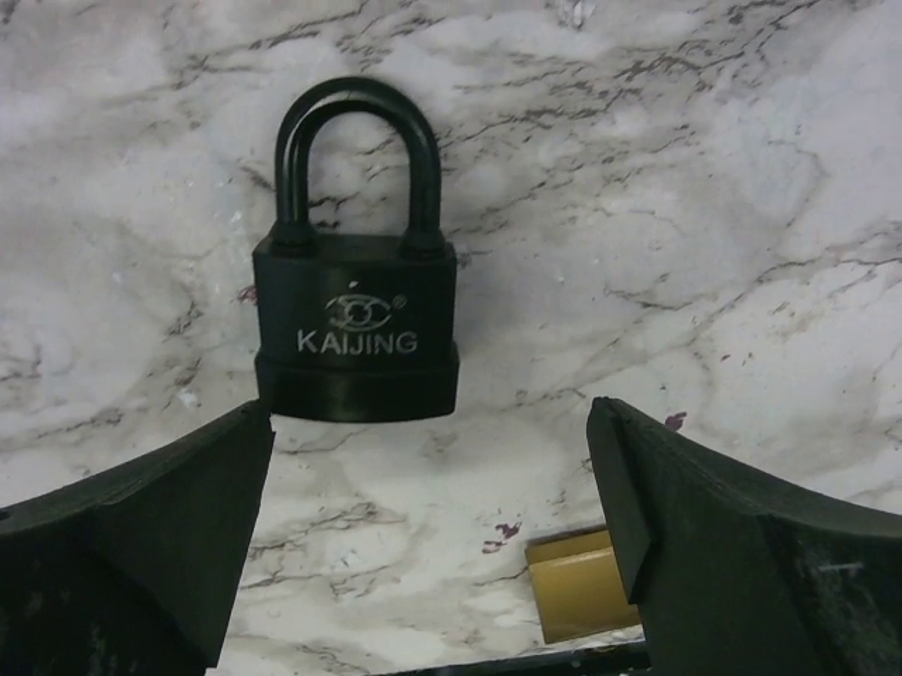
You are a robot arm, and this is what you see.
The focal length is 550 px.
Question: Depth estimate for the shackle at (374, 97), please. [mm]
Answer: 136 millimeters

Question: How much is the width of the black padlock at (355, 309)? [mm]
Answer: 51 millimeters

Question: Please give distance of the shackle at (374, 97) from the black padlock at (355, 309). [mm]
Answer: 53 millimeters

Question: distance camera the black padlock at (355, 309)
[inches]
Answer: 5.5 inches

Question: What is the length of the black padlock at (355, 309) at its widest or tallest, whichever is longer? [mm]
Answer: 88 millimeters

